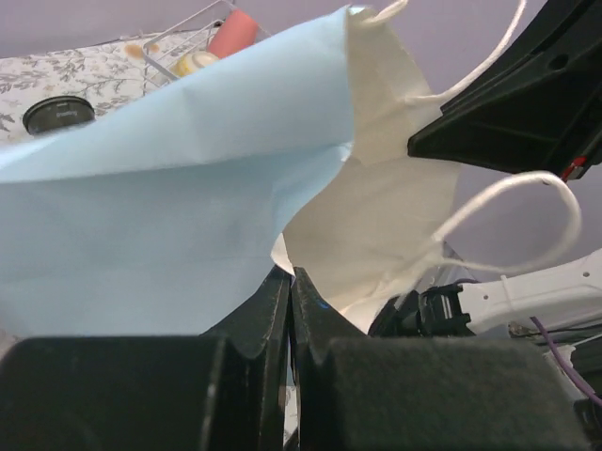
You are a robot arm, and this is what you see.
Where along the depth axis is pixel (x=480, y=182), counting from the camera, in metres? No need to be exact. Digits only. 0.75
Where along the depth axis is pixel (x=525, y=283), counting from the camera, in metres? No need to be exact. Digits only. 0.49
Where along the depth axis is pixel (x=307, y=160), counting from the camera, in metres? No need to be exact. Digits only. 0.15
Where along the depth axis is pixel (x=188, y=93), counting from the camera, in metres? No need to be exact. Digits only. 0.14
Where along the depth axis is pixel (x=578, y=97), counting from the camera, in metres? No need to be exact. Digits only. 0.19
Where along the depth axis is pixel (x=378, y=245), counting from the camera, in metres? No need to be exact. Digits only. 0.24
